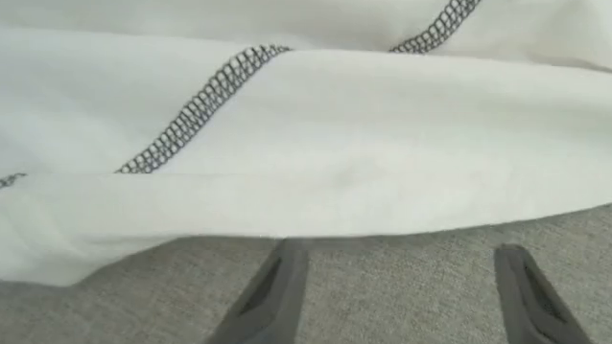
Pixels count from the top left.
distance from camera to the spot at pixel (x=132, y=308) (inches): 5.1
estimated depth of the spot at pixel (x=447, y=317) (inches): 4.7
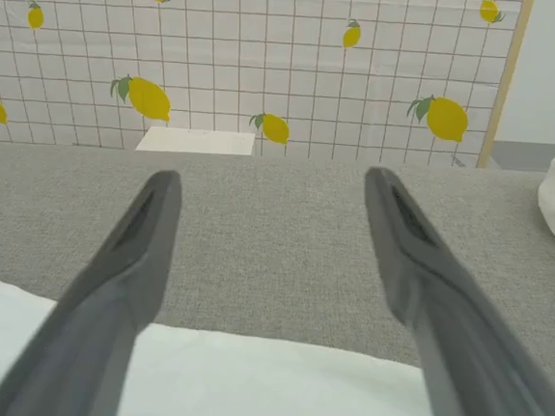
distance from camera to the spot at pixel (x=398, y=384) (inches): 9.5
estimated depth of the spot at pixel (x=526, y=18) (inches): 32.0
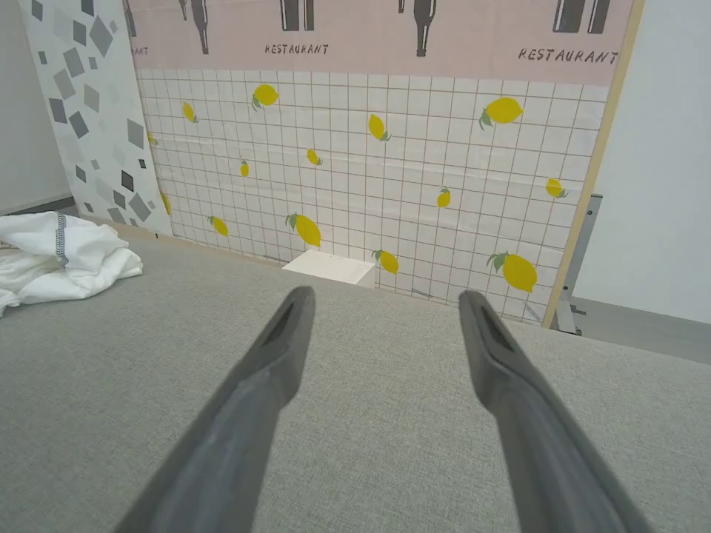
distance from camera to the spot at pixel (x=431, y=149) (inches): 32.6
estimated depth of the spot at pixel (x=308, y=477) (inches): 9.3
